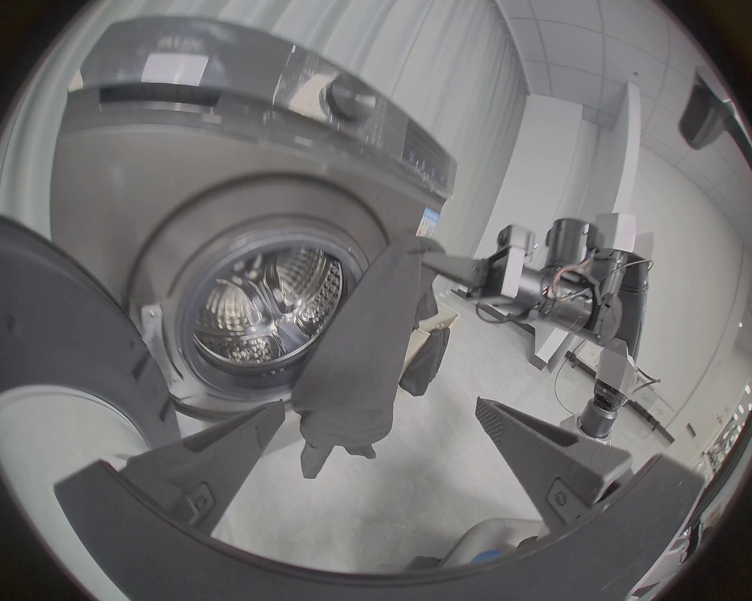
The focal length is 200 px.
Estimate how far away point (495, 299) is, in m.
0.18
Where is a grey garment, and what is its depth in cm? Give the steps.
Location: (346, 389)
Opposite edges: (318, 344), (401, 368)
Apparent size = sqrt((401 - 318)^2 + (368 - 344)^2) = 86 px
True size: about 10.0 cm
Depth = focal length * true size / apparent size = 200 * 10.0 / 86 = 23.3 cm
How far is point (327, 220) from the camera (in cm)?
26.7
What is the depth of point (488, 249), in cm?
220.0
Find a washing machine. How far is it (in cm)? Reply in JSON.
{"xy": [231, 178], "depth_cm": 15.5}
